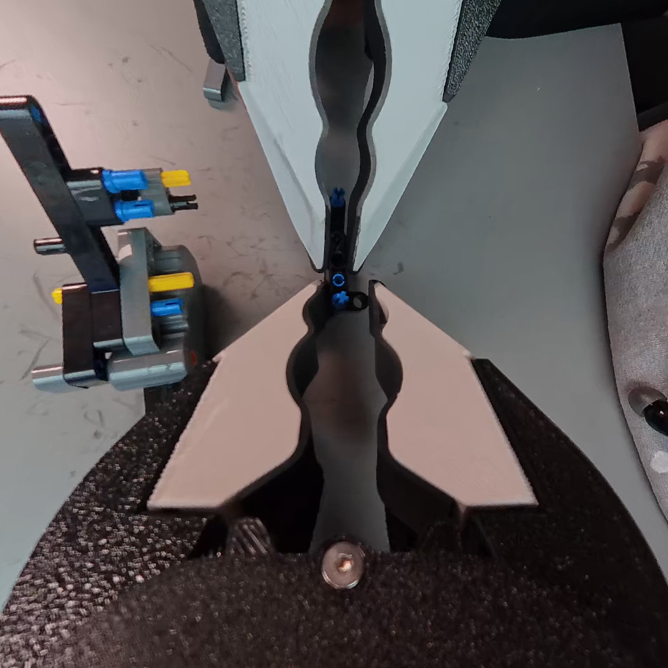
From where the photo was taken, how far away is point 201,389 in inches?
3.49

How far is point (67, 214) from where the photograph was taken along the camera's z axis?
10.0 centimetres

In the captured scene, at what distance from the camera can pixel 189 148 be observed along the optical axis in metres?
0.173

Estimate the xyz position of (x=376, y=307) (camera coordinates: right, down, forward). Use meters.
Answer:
(0.015, -0.009, 0.124)

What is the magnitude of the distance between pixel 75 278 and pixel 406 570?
164mm

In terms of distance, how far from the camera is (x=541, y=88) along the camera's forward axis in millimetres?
197

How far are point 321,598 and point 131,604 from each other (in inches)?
0.97

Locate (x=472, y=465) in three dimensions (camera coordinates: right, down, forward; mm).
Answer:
(26, 25, 69)

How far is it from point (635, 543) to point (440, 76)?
12.6 centimetres

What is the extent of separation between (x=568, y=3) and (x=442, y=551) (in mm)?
279

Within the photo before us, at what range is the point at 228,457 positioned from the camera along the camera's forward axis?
73 millimetres

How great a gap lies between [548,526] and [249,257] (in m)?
0.142

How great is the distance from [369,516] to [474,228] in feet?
0.449

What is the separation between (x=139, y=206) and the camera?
0.104 meters

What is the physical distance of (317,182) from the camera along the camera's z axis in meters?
0.123

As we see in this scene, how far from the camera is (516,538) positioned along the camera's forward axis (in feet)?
0.190

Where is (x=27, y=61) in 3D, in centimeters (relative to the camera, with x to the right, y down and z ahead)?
(-13.8, -12.4, 17.5)

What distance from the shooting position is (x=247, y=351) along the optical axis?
0.329ft
